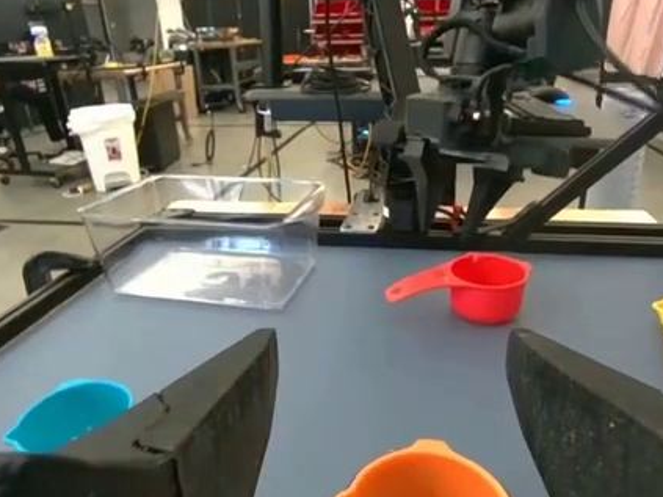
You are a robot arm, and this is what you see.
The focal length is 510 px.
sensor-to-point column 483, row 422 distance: 36.9 cm
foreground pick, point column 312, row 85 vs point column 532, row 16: Point column 532, row 16
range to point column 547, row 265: 60.4 cm
